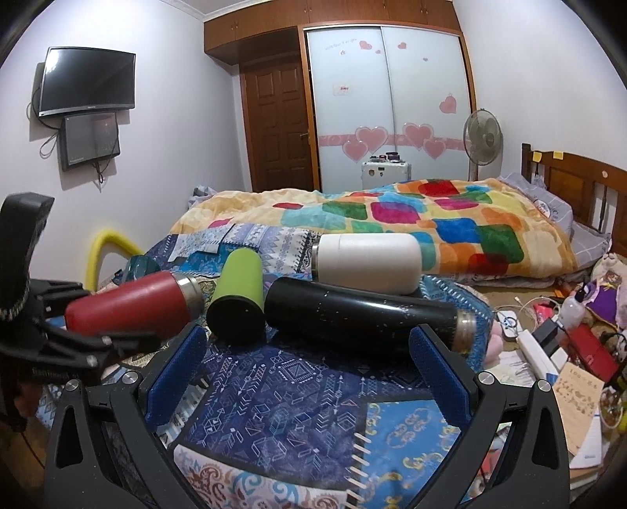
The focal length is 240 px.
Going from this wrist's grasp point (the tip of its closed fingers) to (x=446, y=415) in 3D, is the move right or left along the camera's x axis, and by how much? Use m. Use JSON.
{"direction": "right", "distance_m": 0.051}

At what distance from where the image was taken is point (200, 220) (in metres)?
0.804

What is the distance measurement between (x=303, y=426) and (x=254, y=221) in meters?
0.582

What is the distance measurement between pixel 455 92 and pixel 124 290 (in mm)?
2446

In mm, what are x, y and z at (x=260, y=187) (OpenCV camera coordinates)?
(-564, -885, 2860)

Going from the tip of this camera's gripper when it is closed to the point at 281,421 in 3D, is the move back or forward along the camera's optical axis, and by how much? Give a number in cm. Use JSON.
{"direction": "forward", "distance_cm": 3.4}

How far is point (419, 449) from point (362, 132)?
84.61 inches

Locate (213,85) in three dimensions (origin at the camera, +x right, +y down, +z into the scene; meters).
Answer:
(-0.975, -1.831, 1.924)

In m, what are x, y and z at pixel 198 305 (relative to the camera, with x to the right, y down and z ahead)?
(-0.089, 0.037, 0.184)

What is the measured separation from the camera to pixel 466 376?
6.5cm

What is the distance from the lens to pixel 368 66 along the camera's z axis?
5.060ft

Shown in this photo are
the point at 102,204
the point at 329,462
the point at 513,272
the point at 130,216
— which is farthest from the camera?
the point at 130,216

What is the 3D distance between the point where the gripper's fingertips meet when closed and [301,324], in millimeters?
103

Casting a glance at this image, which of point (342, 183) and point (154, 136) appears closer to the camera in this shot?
point (154, 136)

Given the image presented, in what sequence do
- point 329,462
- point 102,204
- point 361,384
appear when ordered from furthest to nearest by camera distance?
point 102,204 → point 361,384 → point 329,462

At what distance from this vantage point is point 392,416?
0.157 m

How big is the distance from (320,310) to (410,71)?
2.263 meters

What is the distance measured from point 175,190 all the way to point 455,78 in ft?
8.477

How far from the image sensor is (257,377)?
0.685ft

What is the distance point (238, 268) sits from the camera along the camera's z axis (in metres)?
0.307

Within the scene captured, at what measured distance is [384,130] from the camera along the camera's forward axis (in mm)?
1784

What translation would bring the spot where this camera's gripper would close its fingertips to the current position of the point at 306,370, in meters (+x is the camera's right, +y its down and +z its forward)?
(-0.001, 0.069, 0.087)

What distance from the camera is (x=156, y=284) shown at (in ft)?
0.537

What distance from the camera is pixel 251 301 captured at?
24.1 centimetres

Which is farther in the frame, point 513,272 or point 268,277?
point 513,272

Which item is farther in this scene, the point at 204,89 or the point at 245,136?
the point at 245,136

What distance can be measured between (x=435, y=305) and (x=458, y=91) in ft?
7.587
